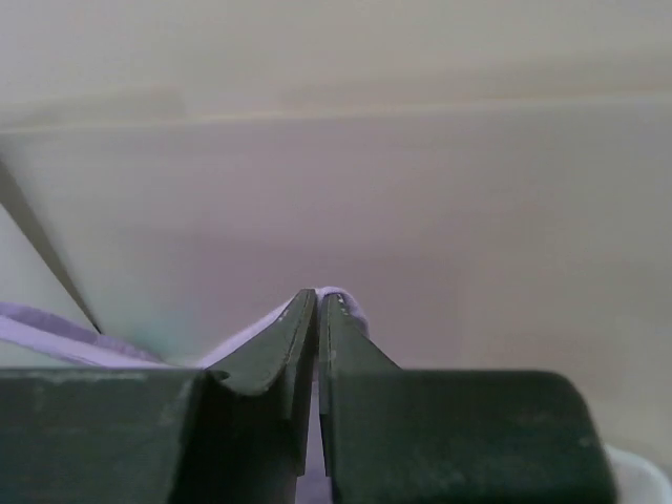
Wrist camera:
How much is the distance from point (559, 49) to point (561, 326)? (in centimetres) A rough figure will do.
30 centimetres

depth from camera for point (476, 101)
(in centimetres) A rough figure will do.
41 centimetres

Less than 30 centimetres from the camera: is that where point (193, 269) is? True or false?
false

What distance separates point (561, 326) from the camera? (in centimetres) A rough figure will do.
49 centimetres

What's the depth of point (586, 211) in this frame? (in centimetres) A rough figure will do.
41 centimetres

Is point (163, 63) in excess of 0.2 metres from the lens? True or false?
true

